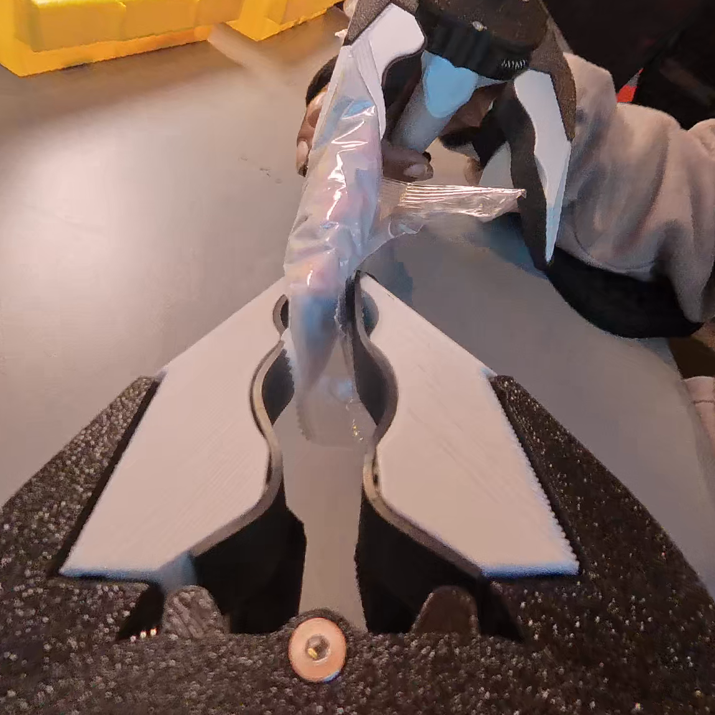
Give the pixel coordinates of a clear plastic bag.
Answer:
[336, 201]

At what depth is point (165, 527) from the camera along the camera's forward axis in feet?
0.225

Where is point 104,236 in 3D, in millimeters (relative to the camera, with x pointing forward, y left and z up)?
(237, 124, 61)

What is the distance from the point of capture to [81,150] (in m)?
0.264

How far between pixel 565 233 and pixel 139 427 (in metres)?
0.385

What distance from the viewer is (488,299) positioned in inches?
13.87

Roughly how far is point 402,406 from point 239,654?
0.048 m

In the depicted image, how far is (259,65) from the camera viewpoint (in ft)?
1.388

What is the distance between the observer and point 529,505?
0.075 metres

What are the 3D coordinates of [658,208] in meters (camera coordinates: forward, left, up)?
(0.378, -0.222, 0.112)

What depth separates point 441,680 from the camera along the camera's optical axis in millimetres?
52

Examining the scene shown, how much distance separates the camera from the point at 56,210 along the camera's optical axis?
232 mm

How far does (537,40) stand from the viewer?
240 mm
